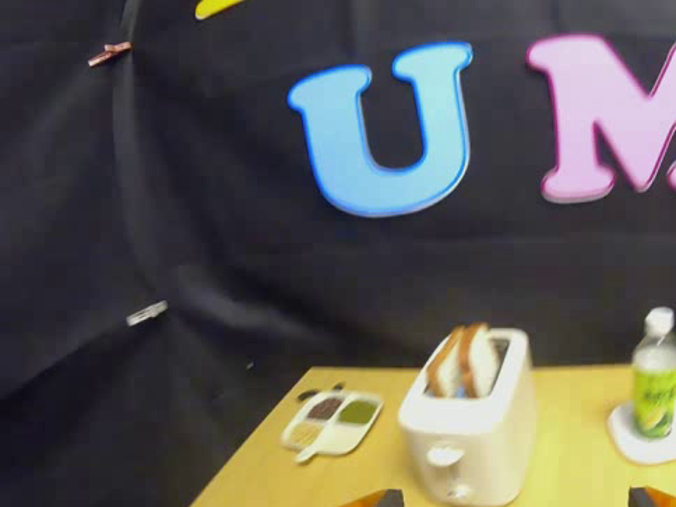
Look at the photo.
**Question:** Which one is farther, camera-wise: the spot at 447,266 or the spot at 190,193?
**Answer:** The spot at 190,193.

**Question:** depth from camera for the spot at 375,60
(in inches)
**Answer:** 28.8 in.

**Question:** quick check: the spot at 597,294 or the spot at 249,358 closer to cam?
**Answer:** The spot at 597,294.

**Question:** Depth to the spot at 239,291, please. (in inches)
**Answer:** 41.5 in.

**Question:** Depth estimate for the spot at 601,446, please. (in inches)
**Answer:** 19.8 in.

